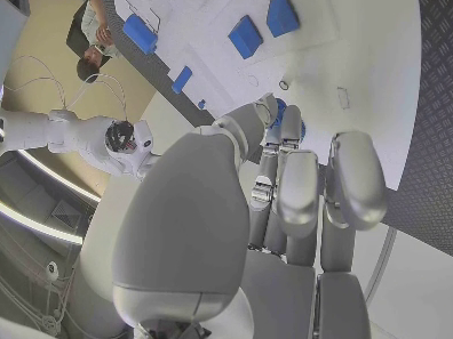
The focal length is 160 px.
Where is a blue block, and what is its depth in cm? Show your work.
Pixel: (245, 35)
Opposite edges: (236, 24), (255, 50)
Size in pixels = √((255 − 236)² + (50 − 24)²) = 32 px
Actual size ≈ 2.1 cm
Distance from the camera = focal length × actual size / size in pixels = 160 × 2.1 / 32 = 10.5 cm
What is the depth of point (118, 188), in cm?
123.4
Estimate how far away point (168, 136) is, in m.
1.533
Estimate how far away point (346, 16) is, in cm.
6.1
